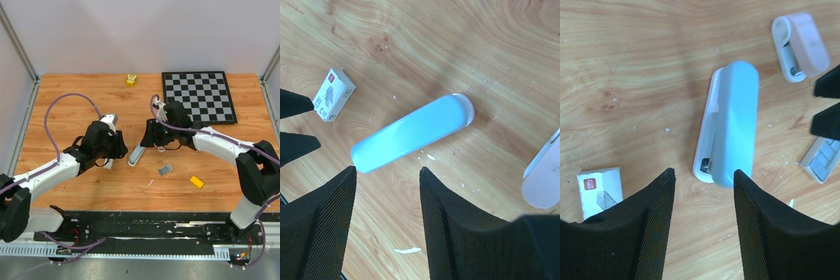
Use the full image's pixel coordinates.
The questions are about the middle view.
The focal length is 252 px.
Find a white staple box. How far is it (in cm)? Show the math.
Pixel: (333, 94)
Edges: (319, 115), (345, 74)
Span in pixels = √((345 - 319)² + (115 - 74)²) = 49 px
Physical span ≈ 5.8 cm
Distance from the camera = focal length × physical span / span in pixels = 252 × 5.8 / 49 = 29.8 cm
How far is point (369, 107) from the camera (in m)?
0.27
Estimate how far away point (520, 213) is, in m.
0.20
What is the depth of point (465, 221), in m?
0.07
